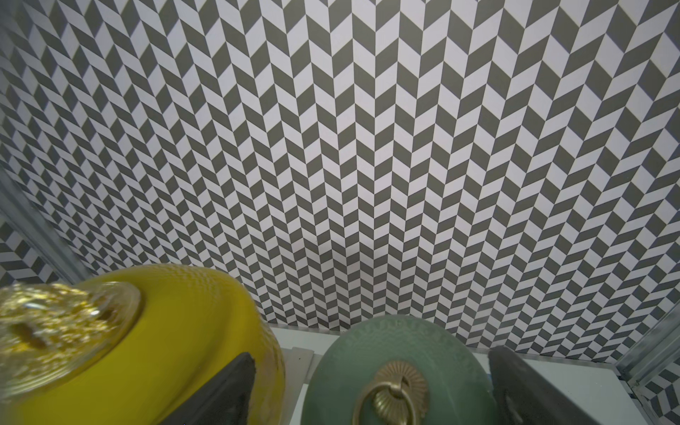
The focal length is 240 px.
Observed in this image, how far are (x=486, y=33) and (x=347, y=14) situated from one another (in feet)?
0.478

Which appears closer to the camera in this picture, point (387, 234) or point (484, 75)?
point (484, 75)

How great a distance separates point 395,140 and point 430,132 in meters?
0.044

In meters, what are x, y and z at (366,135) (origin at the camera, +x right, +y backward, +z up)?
(0.015, -0.316, 0.108)

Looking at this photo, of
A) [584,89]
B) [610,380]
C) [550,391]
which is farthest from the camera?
[610,380]

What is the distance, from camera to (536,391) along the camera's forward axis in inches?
2.70

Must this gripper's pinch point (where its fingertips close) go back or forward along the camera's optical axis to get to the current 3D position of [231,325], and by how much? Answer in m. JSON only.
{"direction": "forward", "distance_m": 0.030}

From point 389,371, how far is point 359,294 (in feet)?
1.304

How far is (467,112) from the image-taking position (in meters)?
0.286

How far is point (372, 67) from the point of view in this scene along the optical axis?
0.275 m

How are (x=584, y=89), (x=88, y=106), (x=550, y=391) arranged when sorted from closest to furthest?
(x=550, y=391)
(x=584, y=89)
(x=88, y=106)

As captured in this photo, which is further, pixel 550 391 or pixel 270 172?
pixel 270 172

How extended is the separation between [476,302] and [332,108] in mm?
393

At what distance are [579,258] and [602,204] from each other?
0.287 ft

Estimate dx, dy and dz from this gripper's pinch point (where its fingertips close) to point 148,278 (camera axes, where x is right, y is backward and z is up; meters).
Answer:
(-0.114, -0.029, 0.024)

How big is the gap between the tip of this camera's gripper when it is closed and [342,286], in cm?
37.9

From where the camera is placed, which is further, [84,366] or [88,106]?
[88,106]

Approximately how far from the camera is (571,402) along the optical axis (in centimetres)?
6.4

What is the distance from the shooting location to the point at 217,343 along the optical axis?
0.114 meters

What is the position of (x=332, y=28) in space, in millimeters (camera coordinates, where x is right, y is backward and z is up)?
(-26, -261, 199)

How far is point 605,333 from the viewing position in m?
0.434

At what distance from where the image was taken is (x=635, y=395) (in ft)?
1.438

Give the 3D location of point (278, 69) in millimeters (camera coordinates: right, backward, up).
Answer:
(-95, -289, 174)

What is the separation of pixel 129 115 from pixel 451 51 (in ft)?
1.455

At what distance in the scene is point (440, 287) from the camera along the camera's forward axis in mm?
434

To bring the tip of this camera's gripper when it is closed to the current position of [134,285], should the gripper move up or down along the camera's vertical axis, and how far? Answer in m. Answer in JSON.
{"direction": "up", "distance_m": 0.022}

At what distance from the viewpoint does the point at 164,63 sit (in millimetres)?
303
